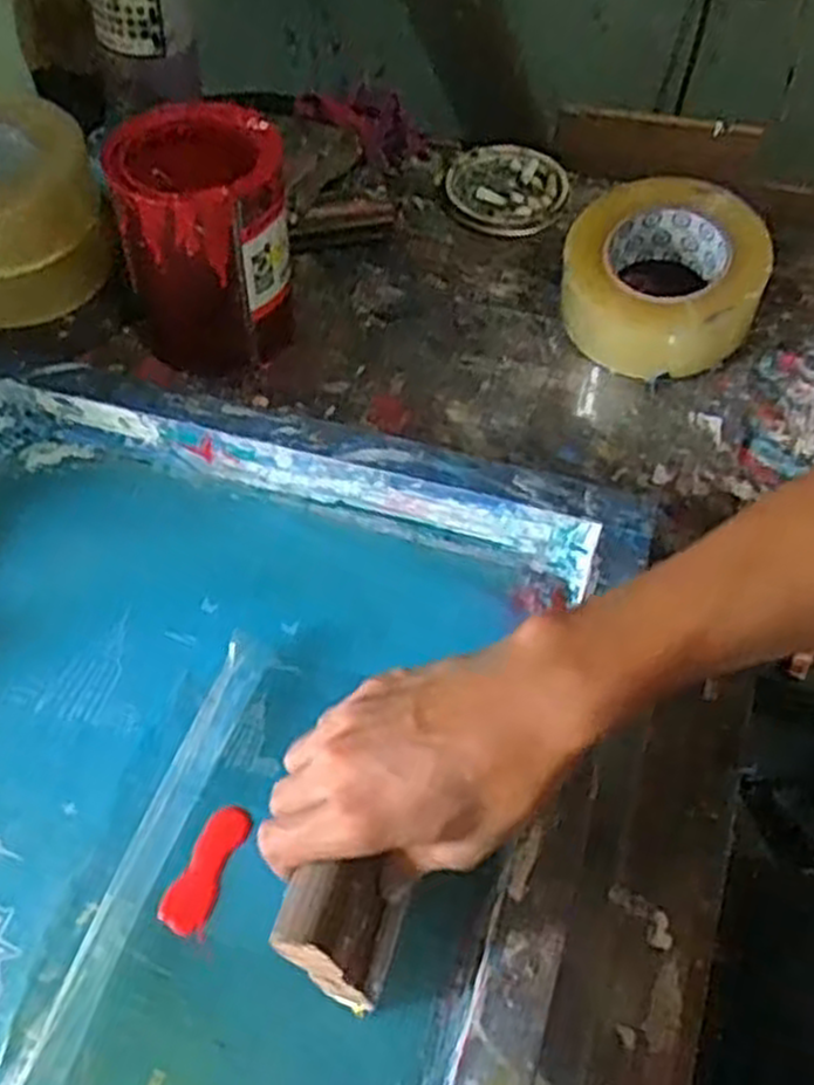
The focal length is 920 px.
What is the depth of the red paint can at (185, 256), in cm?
62.6
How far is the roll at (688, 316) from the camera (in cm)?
64.1
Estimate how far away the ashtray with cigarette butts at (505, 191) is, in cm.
75.5
